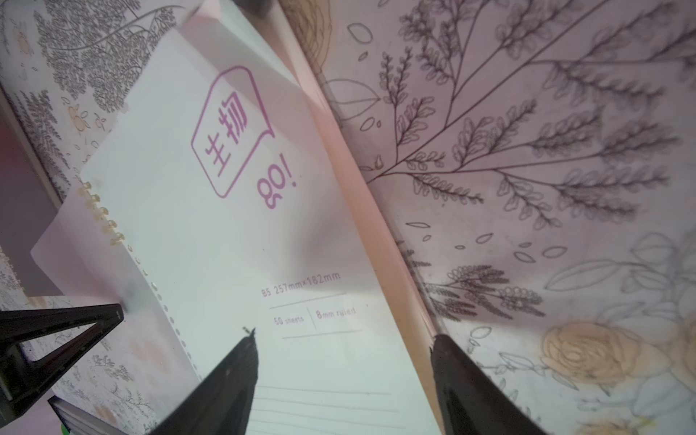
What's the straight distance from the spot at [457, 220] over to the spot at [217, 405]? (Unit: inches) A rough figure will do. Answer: 4
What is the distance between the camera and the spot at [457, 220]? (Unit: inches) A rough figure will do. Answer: 4
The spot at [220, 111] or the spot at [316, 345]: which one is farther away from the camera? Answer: spot at [316, 345]
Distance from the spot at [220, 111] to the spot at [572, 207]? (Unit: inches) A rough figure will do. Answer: 5
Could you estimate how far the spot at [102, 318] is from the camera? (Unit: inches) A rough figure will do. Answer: 8
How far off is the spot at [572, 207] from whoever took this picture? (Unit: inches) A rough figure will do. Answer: 3
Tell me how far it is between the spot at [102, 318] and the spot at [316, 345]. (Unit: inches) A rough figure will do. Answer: 8
